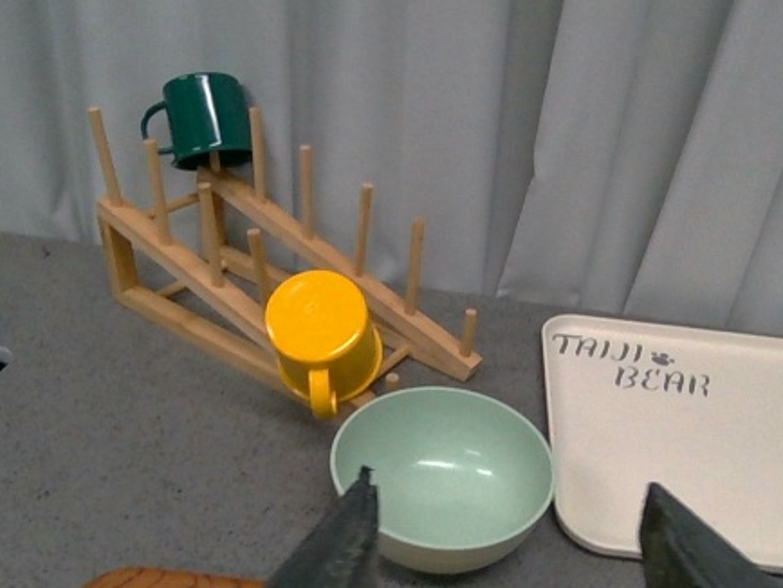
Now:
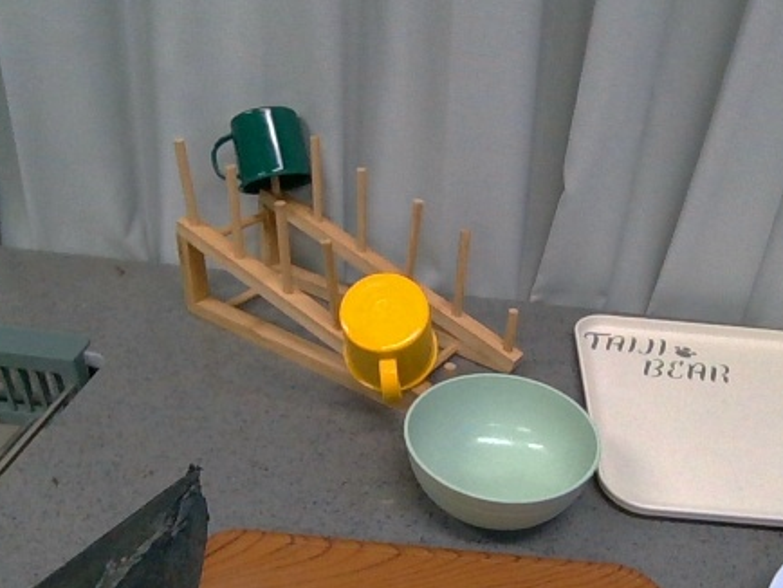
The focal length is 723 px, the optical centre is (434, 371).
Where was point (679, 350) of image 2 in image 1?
[656, 357]
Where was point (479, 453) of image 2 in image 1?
[417, 481]
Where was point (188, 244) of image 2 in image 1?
[110, 227]
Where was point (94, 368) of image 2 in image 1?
[2, 364]
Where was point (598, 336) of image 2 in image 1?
[567, 338]
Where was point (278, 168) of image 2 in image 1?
[216, 143]
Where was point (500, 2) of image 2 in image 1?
out of view
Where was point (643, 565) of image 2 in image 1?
out of view
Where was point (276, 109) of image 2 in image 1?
[215, 75]
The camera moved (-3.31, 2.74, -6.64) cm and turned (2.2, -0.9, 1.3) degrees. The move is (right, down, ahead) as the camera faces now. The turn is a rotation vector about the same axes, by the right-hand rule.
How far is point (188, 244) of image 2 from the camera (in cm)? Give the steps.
Match in image 1: (110, 227)
Lens distortion: small
With the camera's turn undone = (110, 227) rotated by (-2.2, 0.9, -1.3) degrees = (123, 264)
Disparity in x = 123 − 188 = -65 px
Pixels from centre = 123 − 434 = -311 px
Depth = (focal length × move right − pixels from centre × move ahead) ÷ disparity = (723 × (-3.31) − (-311) × (-6.64)) ÷ (-65) = (-2393.13 − 2065.04) ÷ (-65) = -4458.17 ÷ (-65) = 68.6 cm
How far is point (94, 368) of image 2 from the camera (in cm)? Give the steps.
Match in image 1: (2, 364)
Lens distortion: small
With the camera's turn undone = (2, 364) rotated by (-2.2, 0.9, -1.3) degrees = (17, 401)
Disparity in x = 17 − 94 = -77 px
Pixels from centre = 17 − 434 = -417 px
Depth = (focal length × move right − pixels from centre × move ahead) ÷ disparity = (723 × (-3.31) − (-417) × (-6.64)) ÷ (-77) = (-2393.13 − 2768.88) ÷ (-77) = -5162.01 ÷ (-77) = 67.0 cm
